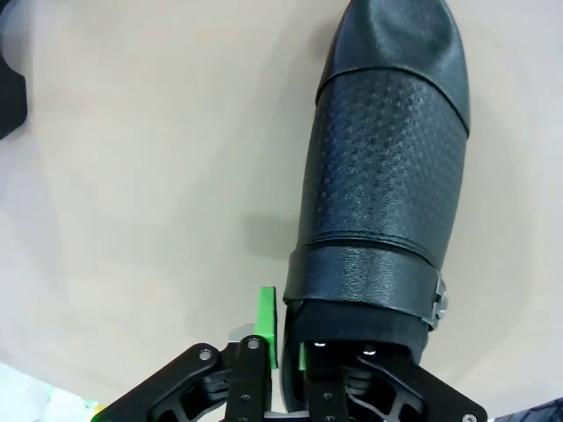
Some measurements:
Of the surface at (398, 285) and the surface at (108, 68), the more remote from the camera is the surface at (108, 68).
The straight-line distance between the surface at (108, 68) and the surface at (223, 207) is 12.6 cm.
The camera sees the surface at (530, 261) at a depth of 19.1 cm.
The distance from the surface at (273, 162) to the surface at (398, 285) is 11.3 cm.
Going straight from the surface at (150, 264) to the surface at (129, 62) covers 14.7 cm.
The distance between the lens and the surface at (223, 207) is 20.5 cm.
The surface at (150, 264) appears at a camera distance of 23.0 cm.
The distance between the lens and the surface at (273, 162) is 19.0 cm.
